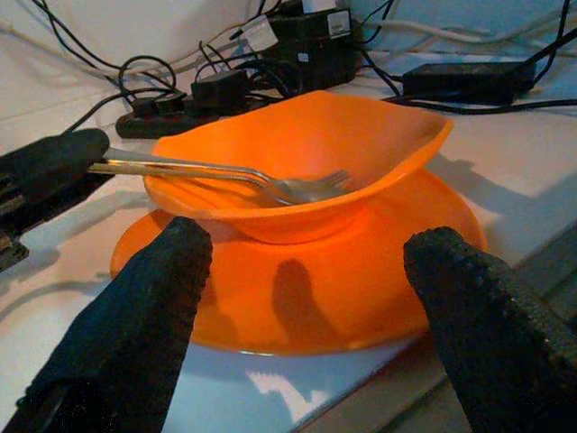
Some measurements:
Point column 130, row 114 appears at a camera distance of 0.537 meters.
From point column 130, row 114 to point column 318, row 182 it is 0.396 meters.
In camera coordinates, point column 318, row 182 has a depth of 0.264 meters.
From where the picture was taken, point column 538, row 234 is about 0.212 meters away.
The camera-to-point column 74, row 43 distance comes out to 0.554 meters.
